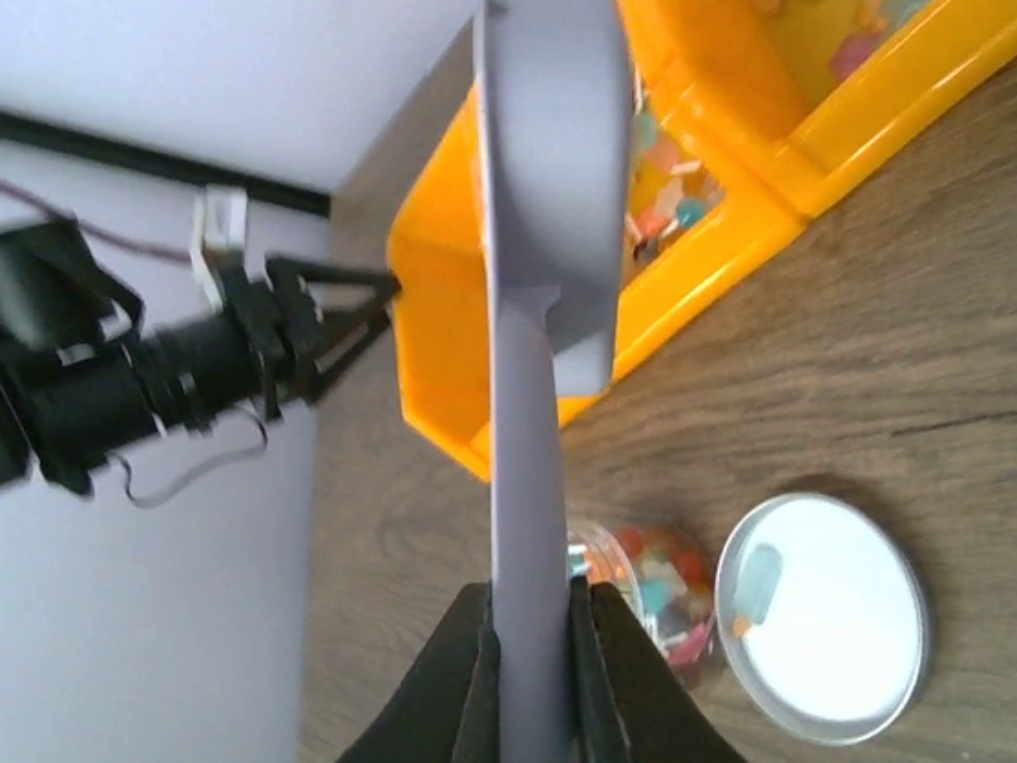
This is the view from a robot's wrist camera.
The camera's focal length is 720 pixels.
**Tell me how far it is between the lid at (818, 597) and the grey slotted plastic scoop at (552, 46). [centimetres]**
23.0 centimetres

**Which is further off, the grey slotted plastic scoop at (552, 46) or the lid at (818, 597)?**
the lid

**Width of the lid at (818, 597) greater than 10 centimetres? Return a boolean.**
false

